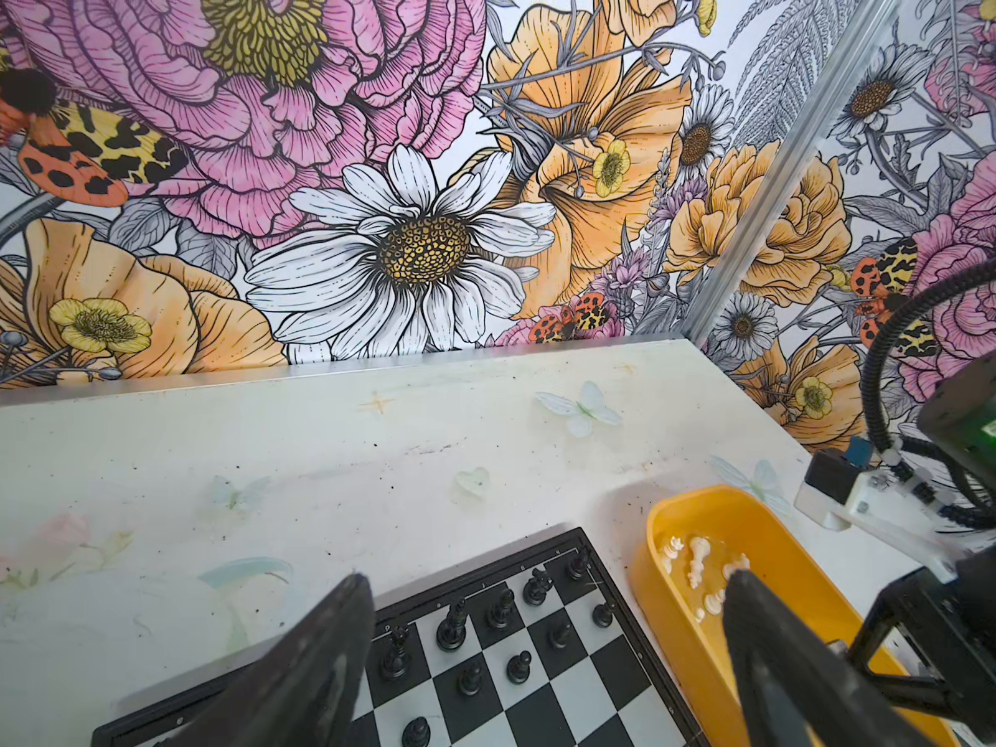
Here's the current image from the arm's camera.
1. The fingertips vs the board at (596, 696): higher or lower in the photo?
higher
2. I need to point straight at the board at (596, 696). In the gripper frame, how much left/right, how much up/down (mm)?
right: 34, down: 238
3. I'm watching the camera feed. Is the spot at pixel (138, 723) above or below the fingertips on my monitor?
below
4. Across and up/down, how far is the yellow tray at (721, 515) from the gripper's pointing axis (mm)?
right: 183, down: 245
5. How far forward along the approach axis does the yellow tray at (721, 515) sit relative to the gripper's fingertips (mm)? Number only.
260
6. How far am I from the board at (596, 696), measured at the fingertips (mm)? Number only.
261
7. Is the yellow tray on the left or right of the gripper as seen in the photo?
right
